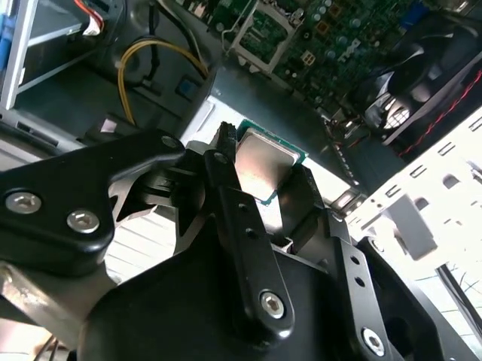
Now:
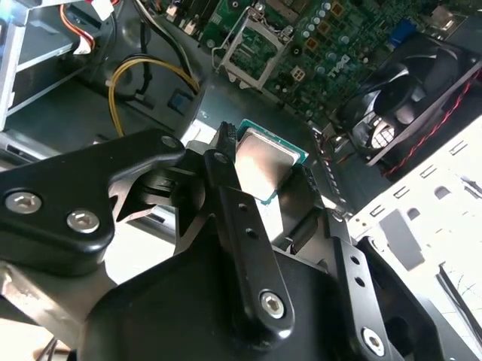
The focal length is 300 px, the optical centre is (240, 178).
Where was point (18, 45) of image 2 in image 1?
[30, 17]
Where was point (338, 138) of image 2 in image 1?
[348, 124]
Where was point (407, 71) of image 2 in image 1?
[422, 51]
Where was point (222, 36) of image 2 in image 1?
[232, 19]
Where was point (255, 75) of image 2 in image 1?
[265, 59]
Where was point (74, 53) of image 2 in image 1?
[84, 34]
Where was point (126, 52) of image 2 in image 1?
[135, 35]
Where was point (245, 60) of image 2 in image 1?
[254, 44]
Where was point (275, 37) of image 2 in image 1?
[285, 20]
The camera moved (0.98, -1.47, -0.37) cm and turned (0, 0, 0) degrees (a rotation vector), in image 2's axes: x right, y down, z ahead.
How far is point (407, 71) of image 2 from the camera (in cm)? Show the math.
Same point in image 1: (422, 51)
Lens distortion: small
Corrected for the turn = (422, 51) rotated by (0, 0, 0) degrees = (422, 51)
Parallax in y = 51 - 71 = -20 px
Pixels from centre = 51 - 178 = -127 px
Depth = (focal length · move down - pixels from centre · move ahead) / parallax = (300 · (-1.47) - (-127) · (-0.37)) / (-20) = (-441 - 46.99) / (-20) = -487.99 / (-20) = 24.4 cm
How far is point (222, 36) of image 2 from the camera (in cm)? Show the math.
Same point in image 1: (232, 19)
Lens distortion: small
Corrected for the turn = (232, 19) rotated by (0, 0, 0) degrees = (232, 19)
Parallax in y = 19 - 36 = -17 px
Pixels from centre = 19 - 178 = -159 px
Depth = (focal length · move down - pixels from centre · move ahead) / parallax = (300 · (-1.47) - (-159) · (-0.37)) / (-17) = (-441 - 58.83) / (-17) = -499.83 / (-17) = 29.4 cm
